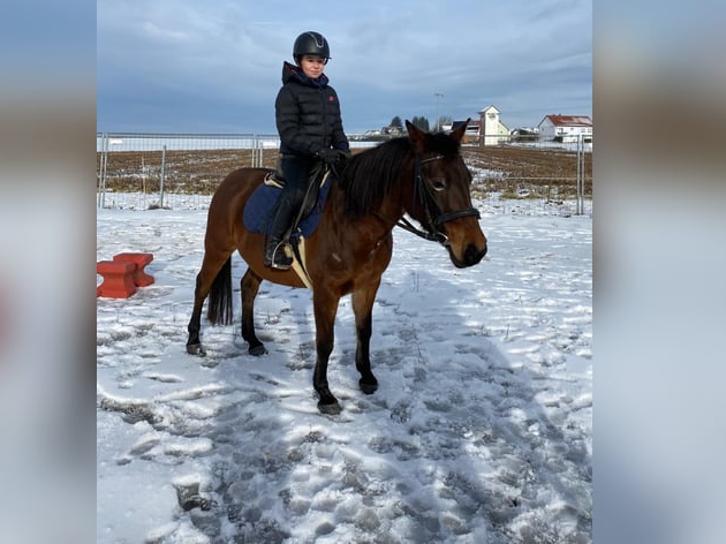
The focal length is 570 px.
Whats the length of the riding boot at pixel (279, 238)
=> About 1.4 feet, I think.
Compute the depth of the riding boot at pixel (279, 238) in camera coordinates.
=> I'd say 11.2 feet.
